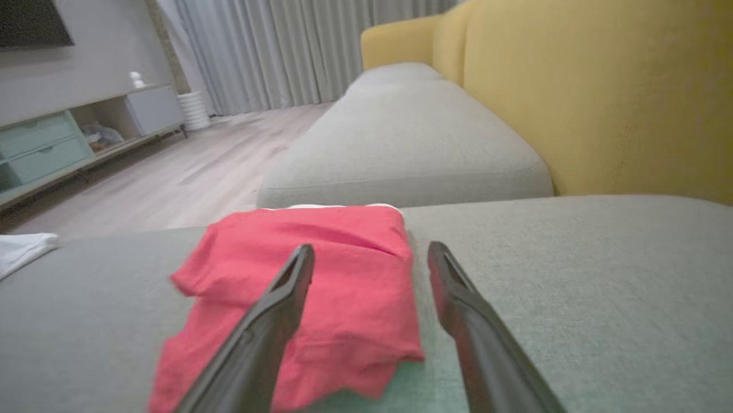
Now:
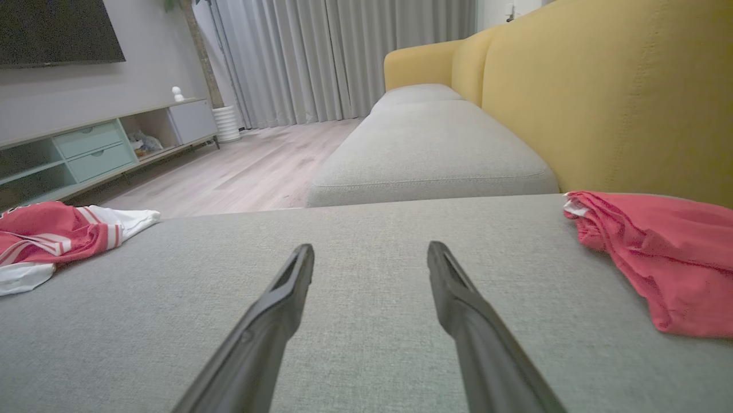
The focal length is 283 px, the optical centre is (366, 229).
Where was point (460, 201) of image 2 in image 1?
[432, 215]
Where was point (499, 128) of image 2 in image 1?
[482, 111]
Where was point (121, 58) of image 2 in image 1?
[69, 42]
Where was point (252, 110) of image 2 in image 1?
[223, 95]
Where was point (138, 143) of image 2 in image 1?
[95, 136]
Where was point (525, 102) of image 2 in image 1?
[512, 80]
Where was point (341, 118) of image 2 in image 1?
[319, 101]
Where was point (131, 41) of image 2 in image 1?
[81, 23]
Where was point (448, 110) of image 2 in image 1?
[426, 92]
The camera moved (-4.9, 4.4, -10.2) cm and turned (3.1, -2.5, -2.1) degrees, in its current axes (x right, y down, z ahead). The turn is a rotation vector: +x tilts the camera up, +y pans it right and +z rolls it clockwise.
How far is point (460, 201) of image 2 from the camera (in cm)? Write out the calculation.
In image 1: (432, 215)
Lens distortion: small
Corrected for the turn = (432, 215) rotated by (-3.1, 2.5, 2.1) degrees = (445, 233)
Parallax in y = 233 - 201 = 32 px
Pixels from centre = 233 - 229 = 4 px
Depth = (focal length × move down - pixels from centre × move ahead) / parallax = (283 × 4.4 - 4 × (-10.2)) / 32 = (1245.2 - (-40.8)) / 32 = 1286 / 32 = 40.2 cm
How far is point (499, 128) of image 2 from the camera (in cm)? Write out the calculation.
In image 1: (482, 111)
Lens distortion: small
Corrected for the turn = (482, 111) rotated by (-3.1, 2.5, 2.1) degrees = (498, 131)
Parallax in y = 131 - 128 = 3 px, too small to triangulate
Estimated depth ≈ 84.0 cm
